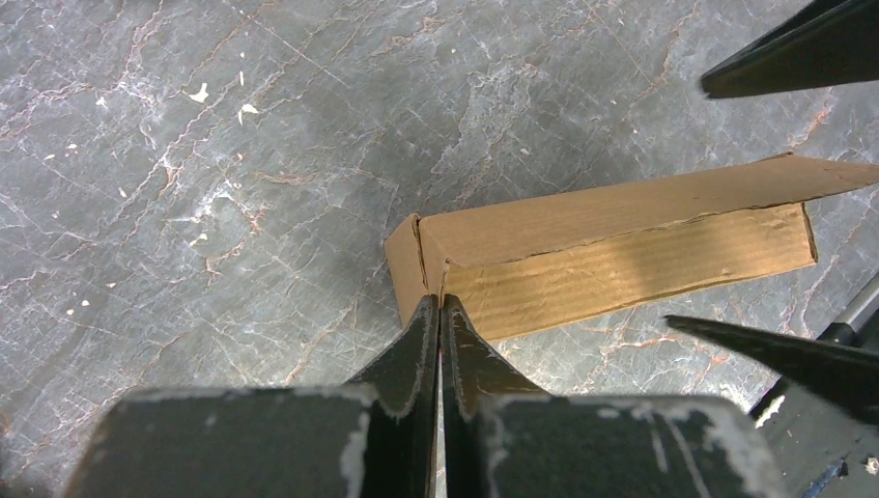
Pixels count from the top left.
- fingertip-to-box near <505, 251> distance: 32 millimeters
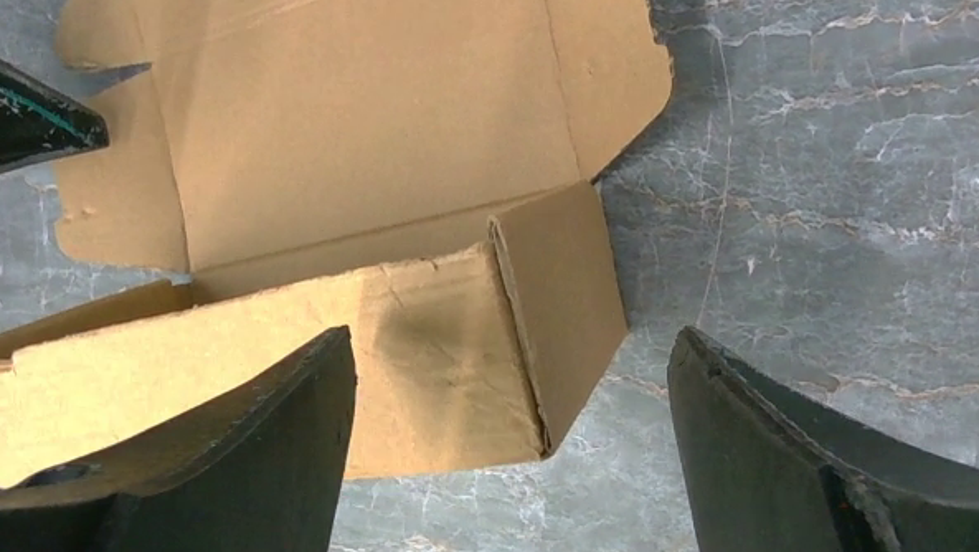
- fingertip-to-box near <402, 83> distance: 140 millimeters
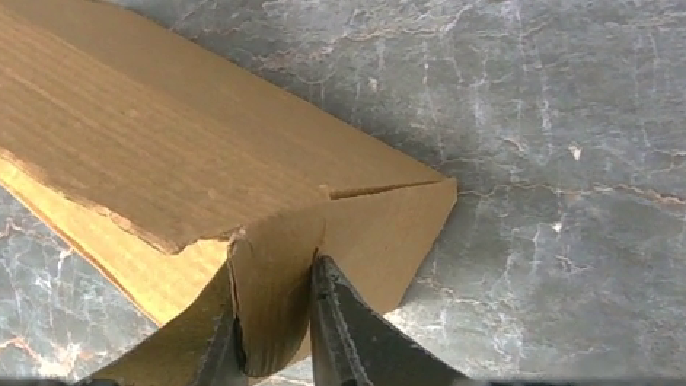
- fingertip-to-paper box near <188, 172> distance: 31 millimeters
